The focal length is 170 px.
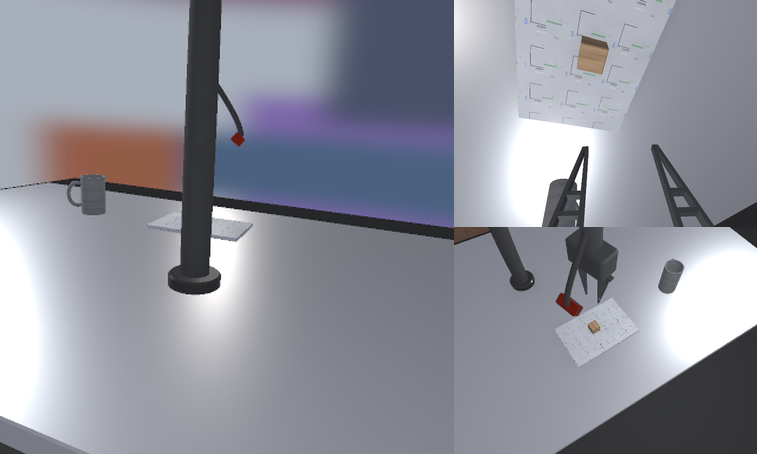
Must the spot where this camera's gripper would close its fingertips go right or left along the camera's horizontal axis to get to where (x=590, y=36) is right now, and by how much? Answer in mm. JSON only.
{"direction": "left", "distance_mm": 27}

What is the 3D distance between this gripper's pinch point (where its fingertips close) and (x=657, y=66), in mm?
167

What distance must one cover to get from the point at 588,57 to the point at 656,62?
0.336ft

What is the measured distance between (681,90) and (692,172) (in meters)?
0.261

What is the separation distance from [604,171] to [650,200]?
21.4cm

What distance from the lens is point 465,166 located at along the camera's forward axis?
32.9 centimetres

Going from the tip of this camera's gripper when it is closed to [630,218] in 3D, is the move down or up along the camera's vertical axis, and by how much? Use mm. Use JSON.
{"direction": "down", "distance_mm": 332}

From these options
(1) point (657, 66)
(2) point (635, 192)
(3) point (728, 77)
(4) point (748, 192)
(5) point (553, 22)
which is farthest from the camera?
(4) point (748, 192)

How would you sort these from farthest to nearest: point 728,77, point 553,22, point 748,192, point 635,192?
point 748,192 → point 635,192 → point 728,77 → point 553,22

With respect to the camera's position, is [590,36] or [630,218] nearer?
[590,36]

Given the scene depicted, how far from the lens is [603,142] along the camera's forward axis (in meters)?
0.322

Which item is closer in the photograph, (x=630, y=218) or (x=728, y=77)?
(x=728, y=77)

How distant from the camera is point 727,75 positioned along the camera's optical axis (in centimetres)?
25.3

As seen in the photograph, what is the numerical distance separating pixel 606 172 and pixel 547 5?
33.1cm

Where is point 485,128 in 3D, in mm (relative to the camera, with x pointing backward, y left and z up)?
(-276, 200, -26)

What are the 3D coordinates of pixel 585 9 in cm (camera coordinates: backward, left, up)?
(-17.8, 2.1, 11.1)

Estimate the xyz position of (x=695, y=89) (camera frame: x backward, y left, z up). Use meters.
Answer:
(-0.263, -0.142, 0.039)

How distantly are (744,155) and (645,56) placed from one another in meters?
0.365

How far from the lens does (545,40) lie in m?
0.193

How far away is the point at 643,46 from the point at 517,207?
500mm

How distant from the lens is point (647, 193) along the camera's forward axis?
0.464 meters

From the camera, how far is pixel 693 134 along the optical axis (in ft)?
1.080

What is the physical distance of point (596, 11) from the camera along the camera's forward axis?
7.08 inches

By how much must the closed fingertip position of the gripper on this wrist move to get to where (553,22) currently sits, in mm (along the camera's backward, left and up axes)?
(-74, 66, 122)

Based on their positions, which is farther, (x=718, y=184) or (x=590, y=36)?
(x=718, y=184)

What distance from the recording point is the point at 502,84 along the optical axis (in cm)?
23.1

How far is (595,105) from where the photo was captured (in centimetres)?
25.5
